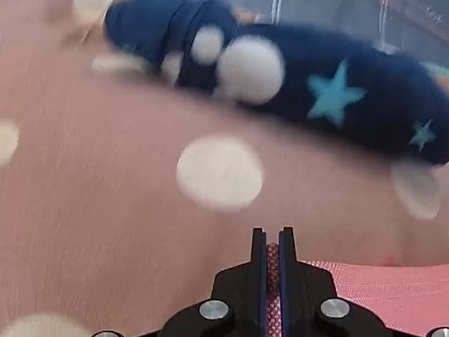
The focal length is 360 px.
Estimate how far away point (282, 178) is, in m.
0.28
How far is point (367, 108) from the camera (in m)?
0.31
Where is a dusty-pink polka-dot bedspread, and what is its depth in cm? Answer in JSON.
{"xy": [23, 196], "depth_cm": 19.0}
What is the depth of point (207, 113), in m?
0.31
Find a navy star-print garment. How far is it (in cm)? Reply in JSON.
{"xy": [319, 79], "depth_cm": 30.9}
